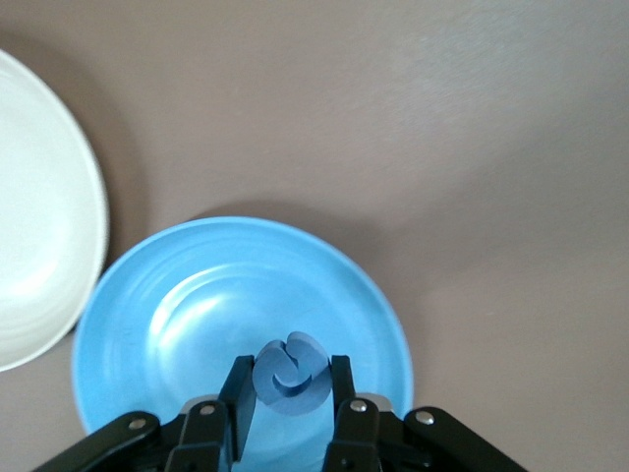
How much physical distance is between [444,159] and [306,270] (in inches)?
4.08

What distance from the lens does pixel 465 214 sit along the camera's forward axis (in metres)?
0.223

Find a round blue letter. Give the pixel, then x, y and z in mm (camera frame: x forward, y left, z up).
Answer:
(291, 374), at (143, 9, -51)

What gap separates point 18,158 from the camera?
234mm

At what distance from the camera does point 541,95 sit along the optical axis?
8.29 inches

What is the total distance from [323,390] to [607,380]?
0.200 m

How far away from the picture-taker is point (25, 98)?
0.222m

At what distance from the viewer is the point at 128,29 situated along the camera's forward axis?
0.221 metres

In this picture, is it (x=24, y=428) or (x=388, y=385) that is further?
(x=24, y=428)

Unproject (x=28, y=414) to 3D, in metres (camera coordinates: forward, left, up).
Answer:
(0.266, 0.203, -0.125)

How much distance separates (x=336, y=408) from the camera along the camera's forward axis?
123mm

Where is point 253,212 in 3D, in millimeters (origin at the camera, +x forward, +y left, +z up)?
(232, 39, 15)

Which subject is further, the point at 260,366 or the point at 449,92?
the point at 449,92

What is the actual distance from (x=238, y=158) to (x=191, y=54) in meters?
0.066

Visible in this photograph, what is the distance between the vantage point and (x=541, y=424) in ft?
0.787

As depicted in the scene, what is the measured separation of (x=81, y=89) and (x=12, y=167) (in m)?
0.066

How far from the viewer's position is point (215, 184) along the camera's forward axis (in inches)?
9.09

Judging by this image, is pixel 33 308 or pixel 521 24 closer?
pixel 521 24

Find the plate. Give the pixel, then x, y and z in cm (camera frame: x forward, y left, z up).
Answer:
(197,315), at (24.0, 7.6, -4.9)
